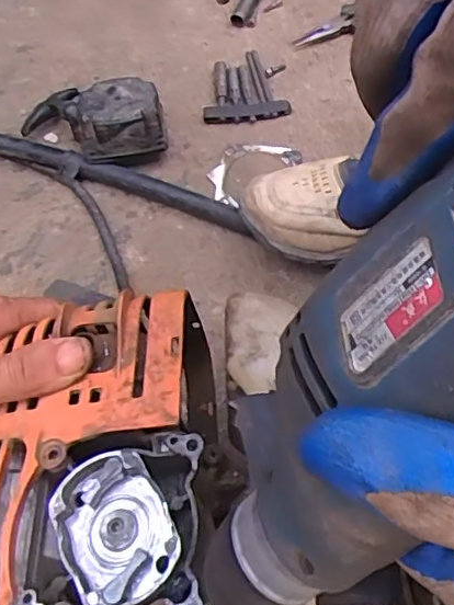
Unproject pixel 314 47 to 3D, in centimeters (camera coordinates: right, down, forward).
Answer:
(9.9, -28.8, 67.6)

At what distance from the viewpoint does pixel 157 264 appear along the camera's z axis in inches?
23.10

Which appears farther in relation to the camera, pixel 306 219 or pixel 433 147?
pixel 306 219

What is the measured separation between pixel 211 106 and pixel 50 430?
431 millimetres

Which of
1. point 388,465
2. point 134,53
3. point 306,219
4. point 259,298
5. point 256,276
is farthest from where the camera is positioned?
point 134,53

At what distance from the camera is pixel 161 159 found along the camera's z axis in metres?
0.618

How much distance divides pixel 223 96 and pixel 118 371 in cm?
41.7

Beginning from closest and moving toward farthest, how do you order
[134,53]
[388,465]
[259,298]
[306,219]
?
[388,465]
[259,298]
[306,219]
[134,53]

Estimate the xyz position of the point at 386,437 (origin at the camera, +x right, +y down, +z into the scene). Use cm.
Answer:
(3.9, 3.3, 15.6)

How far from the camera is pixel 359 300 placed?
6.81 inches

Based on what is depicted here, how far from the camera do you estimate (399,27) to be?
163 mm

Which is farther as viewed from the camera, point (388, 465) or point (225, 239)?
point (225, 239)

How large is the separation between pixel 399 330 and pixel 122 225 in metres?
0.476

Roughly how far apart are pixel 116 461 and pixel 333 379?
14.9 cm

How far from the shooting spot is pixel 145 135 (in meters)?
0.594

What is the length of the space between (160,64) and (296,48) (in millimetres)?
155

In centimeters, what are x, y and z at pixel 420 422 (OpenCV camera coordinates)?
(4.8, 2.9, 15.7)

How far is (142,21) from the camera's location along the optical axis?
0.719m

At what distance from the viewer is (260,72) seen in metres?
0.667

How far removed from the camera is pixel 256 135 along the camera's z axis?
63.3cm

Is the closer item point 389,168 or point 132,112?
point 389,168

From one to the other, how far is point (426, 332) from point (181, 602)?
6.81 inches

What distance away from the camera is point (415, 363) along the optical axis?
0.526 feet
